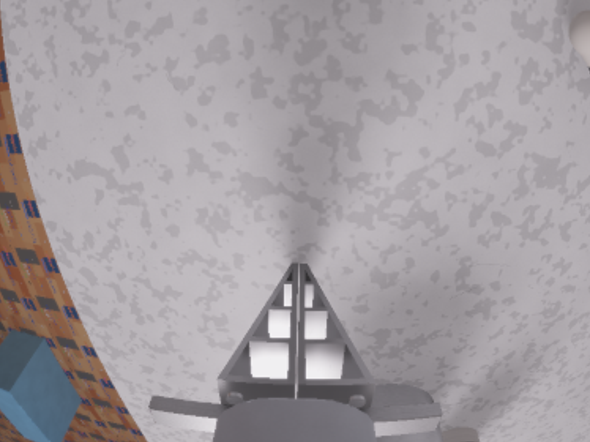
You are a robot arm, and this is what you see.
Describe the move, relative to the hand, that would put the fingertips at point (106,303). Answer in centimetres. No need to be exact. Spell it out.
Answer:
Eleven centimetres to the left, three centimetres down, one centimetre forward.
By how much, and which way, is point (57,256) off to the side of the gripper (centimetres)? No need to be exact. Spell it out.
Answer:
Fourteen centimetres to the left.
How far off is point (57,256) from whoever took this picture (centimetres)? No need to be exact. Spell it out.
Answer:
Nineteen centimetres.
